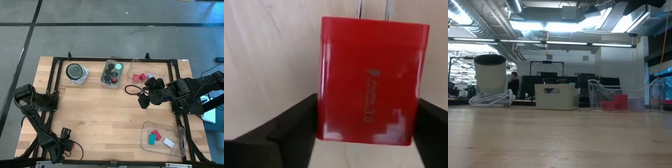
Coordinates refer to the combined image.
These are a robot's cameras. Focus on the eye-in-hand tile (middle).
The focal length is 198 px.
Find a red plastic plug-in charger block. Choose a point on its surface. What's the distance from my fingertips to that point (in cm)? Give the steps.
Where the fingertips would meet: at (362, 102), depth ≈ 11.0 cm
Red plastic plug-in charger block: at (370, 79), depth ≈ 8.5 cm
Forward = object depth - fingertip depth = 8.5 - 11.0 = -2.5 cm
Right of the fingertips ≈ 0.1 cm
Down from the fingertips ≈ -1.4 cm
Straight-line distance = √(forward² + right² + down²) = √((-2.5)² + 0.1² + (-1.4)²) = 2.9 cm
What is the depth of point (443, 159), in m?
0.072
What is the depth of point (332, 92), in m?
0.086
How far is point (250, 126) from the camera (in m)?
0.119
